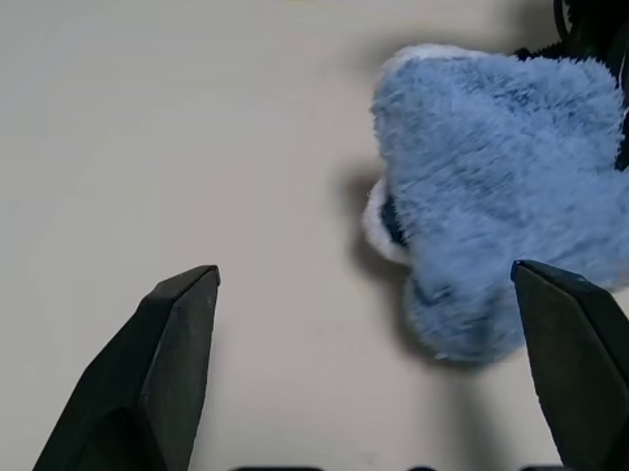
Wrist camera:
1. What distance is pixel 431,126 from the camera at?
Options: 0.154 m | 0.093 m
0.154 m
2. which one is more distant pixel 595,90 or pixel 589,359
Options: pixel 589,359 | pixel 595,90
pixel 595,90
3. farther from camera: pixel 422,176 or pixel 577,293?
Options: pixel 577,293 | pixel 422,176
pixel 422,176
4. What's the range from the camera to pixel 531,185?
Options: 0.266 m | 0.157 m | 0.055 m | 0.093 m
0.157 m
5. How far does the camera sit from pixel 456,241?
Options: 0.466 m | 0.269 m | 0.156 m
0.156 m
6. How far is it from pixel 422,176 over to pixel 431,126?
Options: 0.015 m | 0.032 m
0.015 m
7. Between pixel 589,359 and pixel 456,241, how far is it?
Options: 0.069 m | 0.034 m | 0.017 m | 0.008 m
0.069 m
